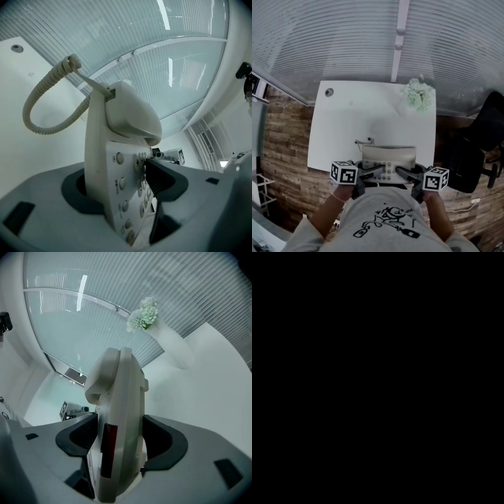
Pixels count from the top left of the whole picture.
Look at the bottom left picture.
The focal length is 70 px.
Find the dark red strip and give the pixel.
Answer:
[107,449]

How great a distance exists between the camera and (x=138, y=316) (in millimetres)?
162

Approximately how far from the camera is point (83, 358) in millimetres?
782

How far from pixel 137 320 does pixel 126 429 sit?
23.1cm

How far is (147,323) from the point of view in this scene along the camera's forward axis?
160 millimetres

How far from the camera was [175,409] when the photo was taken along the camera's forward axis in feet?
0.77

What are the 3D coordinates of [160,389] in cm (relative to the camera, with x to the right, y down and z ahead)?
(16.9, 5.8, 34.6)

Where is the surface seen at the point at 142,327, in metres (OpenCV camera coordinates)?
(0.048, -0.140, 0.184)

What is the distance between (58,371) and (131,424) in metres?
2.37

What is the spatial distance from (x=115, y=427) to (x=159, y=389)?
13.35 inches

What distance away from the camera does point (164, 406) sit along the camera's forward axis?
11.21 inches

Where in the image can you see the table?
(217,399)

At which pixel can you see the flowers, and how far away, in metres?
(142, 315), 0.157 metres

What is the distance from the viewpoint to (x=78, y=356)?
77.2 centimetres

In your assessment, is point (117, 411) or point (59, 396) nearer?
point (117, 411)

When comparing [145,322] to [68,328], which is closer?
[145,322]

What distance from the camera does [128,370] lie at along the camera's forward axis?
0.283 feet

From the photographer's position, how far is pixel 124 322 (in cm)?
41.0

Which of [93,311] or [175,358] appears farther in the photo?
[93,311]

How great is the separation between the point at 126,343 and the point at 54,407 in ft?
6.72
